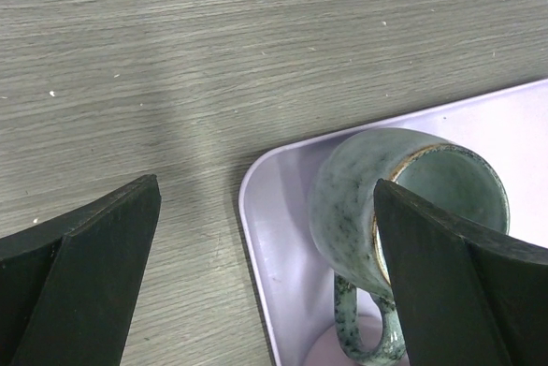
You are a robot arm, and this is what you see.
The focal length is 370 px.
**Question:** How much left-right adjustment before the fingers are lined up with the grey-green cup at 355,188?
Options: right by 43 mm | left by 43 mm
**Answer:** right by 43 mm

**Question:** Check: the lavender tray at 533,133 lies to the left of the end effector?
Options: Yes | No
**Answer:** No

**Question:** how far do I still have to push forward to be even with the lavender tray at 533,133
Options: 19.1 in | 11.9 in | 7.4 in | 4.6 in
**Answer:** 4.6 in

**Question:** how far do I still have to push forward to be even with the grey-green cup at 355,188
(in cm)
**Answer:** 1.5 cm

